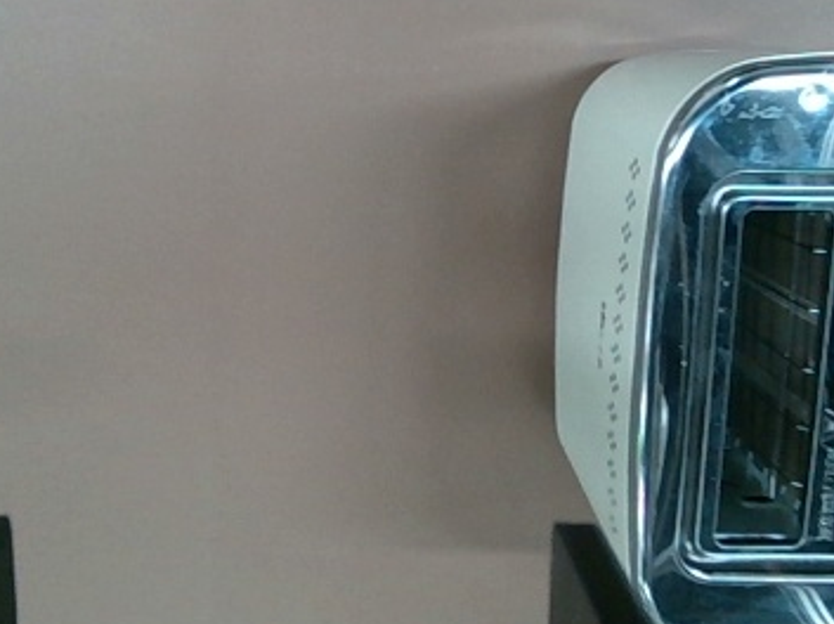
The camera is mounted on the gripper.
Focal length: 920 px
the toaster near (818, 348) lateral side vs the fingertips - Right
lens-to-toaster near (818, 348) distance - 35 centimetres
